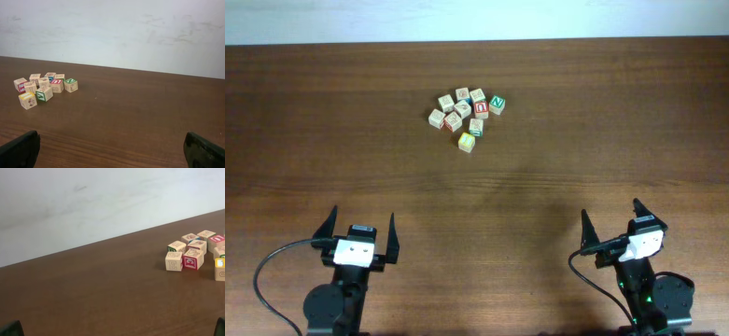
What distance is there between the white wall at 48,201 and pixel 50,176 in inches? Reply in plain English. Roughly 2.6 inches in a straight line.
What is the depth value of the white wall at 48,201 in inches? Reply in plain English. The camera is 22.3 inches from the white wall at 48,201.
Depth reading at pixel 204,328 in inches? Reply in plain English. Maybe 10.5 inches.
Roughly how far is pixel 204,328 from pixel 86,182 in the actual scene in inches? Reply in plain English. ~18.2 inches
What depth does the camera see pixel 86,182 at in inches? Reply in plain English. Estimated at 21.7 inches.
